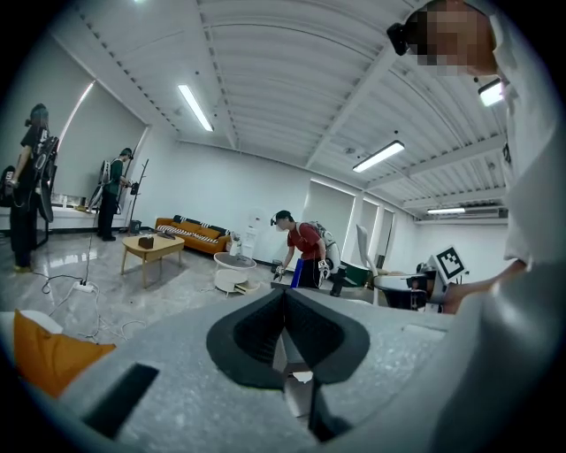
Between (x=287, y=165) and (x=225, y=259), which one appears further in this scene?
(x=287, y=165)

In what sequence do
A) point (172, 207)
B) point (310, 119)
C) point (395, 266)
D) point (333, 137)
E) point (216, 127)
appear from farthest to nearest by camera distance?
point (395, 266)
point (172, 207)
point (216, 127)
point (333, 137)
point (310, 119)

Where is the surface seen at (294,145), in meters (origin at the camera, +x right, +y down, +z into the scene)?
(0.226, -1.743, 2.790)

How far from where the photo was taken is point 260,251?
3.30 m

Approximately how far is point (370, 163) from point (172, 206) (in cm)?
468.8

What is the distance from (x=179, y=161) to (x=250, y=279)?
366.6cm

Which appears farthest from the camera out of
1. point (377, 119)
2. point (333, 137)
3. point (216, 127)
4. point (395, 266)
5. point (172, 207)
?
point (395, 266)

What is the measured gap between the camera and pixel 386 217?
388.6 centimetres

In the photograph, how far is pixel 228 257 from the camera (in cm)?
185.5

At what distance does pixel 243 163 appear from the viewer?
3282mm

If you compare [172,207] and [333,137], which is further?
[172,207]

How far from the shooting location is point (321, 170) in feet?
10.93

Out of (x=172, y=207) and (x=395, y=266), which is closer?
(x=172, y=207)

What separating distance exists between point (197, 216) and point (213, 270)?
5.571 ft

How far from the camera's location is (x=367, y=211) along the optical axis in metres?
3.84

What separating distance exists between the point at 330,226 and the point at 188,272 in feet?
11.19

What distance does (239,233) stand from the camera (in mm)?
3249

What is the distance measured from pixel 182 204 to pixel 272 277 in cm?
296.6

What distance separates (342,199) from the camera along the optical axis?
12.117 feet

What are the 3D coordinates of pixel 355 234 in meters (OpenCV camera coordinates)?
(2.142, 0.377, 3.704)

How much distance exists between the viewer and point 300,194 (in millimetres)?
3472

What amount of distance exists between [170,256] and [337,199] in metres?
4.21

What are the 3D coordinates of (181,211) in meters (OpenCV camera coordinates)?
(-2.714, -0.276, 3.046)
